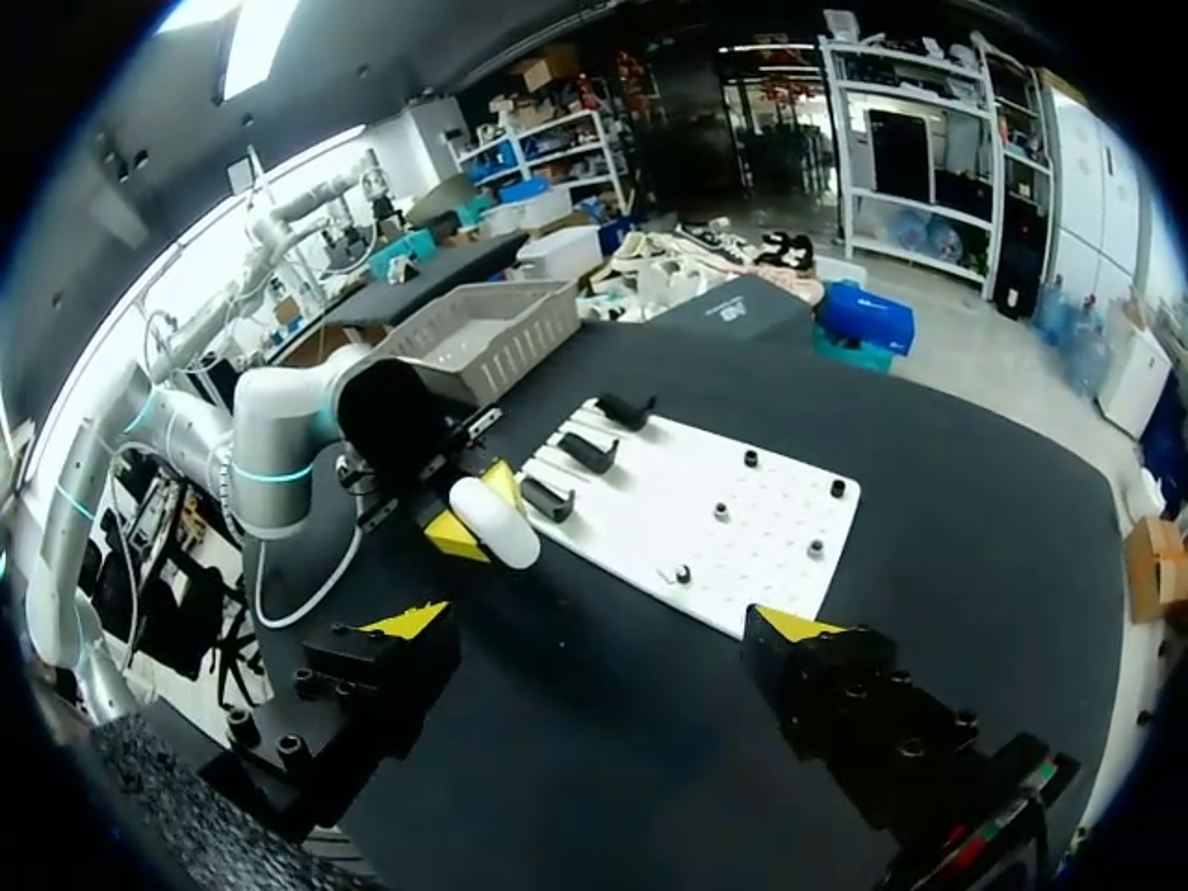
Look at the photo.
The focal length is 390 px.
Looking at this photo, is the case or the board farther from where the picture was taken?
The board.
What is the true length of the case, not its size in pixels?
5.8 cm.
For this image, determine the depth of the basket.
52.8 cm.
